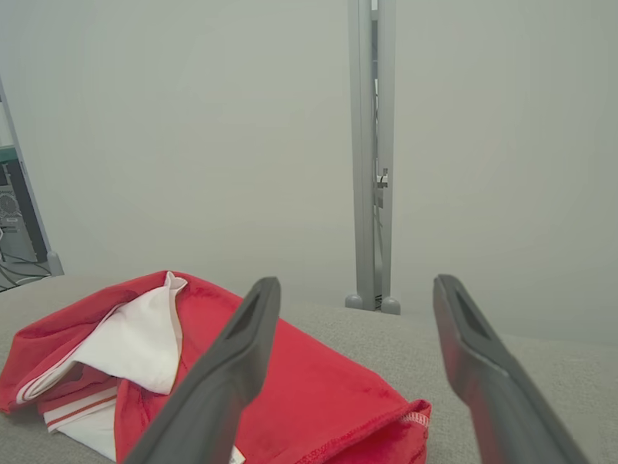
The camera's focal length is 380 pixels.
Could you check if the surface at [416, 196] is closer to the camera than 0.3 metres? nope
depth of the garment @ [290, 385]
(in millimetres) In camera coordinates, the garment @ [290, 385] has a depth of 278 millimetres.
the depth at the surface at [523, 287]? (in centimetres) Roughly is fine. The surface at [523, 287] lies at roughly 63 centimetres from the camera.
